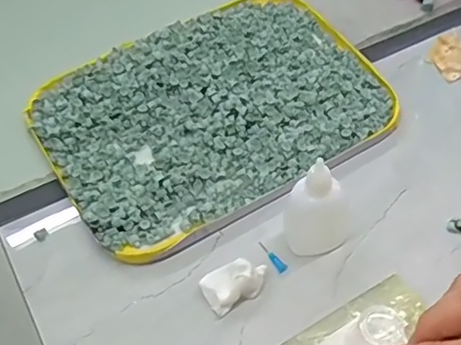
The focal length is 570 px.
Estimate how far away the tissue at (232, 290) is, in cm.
39.3
